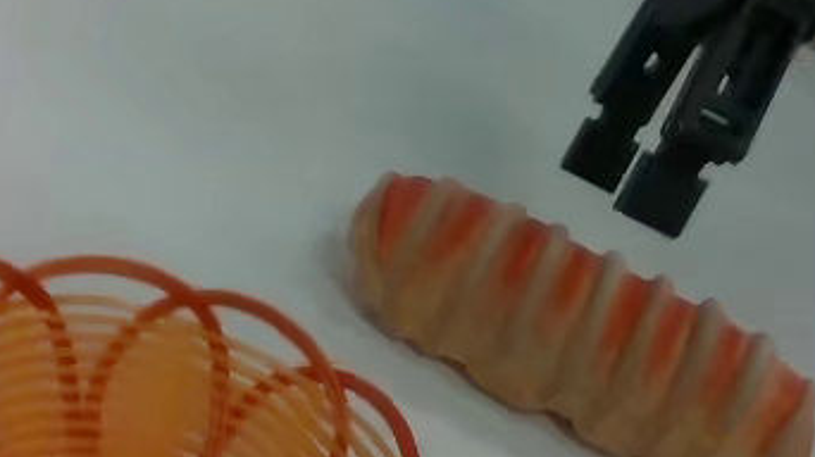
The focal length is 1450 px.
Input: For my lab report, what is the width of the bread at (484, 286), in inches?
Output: 1.9 inches
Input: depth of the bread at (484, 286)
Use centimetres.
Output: 39.3 centimetres
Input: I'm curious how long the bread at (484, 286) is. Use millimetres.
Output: 136 millimetres
